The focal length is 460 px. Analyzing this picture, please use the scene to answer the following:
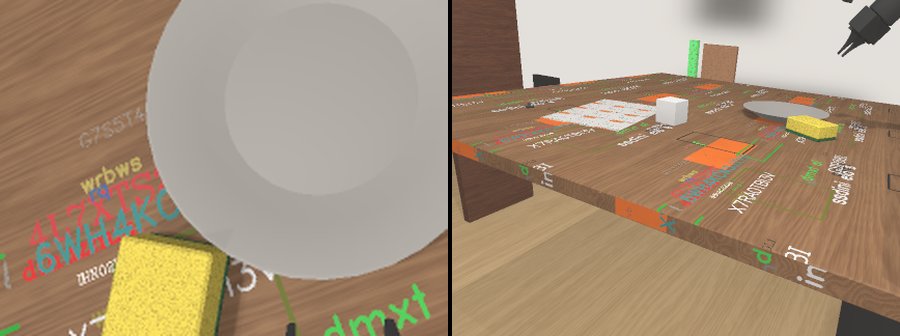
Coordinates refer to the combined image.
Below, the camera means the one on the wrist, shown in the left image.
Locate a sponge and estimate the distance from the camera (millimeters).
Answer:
(161, 327), 303 millimeters

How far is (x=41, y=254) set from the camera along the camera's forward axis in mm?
384

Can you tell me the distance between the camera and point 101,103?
37.6cm

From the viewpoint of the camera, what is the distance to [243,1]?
0.325 meters

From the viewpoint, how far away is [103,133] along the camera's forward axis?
373 millimetres

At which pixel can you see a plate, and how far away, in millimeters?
[325, 101], 305 millimeters

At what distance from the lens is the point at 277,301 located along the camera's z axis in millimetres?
313

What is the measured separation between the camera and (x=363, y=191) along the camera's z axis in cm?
29.1

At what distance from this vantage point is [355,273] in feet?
0.890
